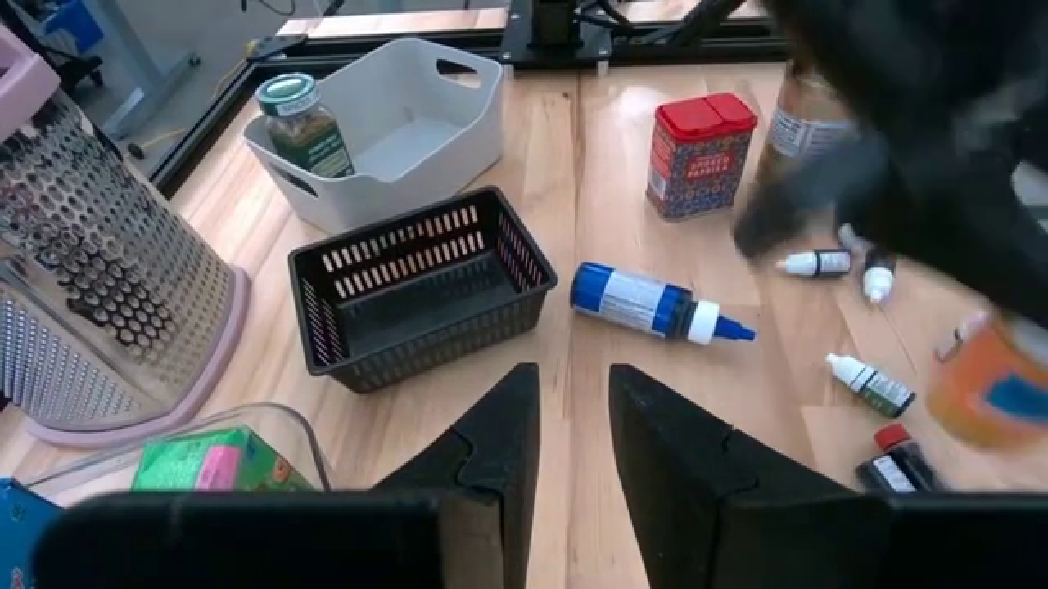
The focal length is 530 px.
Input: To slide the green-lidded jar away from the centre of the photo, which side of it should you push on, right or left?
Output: right
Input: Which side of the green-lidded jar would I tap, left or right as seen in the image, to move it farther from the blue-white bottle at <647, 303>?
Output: right
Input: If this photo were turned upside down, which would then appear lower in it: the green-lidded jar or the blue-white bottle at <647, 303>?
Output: the green-lidded jar
